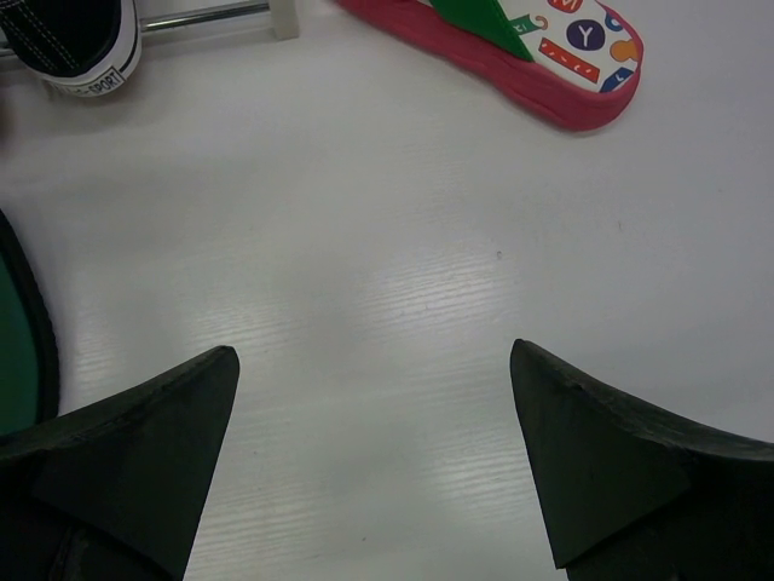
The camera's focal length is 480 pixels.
Operator: To drag a cursor across this photo from the red flip-flop at (562, 57) to the chrome rod at (149, 23), which way would you move the mouse, right or left?
Robot: left
Operator: If this photo were mirrored horizontally, would the chrome rod at (149, 23) appear to the left or right of the red flip-flop at (562, 57)?
Robot: right
Operator: Pushed sideways the short way to the frame's border, which border does the black sneaker at (79, 45) hit, right or left?
Robot: left
Operator: Would shifting the gripper to the right, as the camera sees it, shrink its sideways misalignment with the black sneaker at (79, 45)?
Robot: no
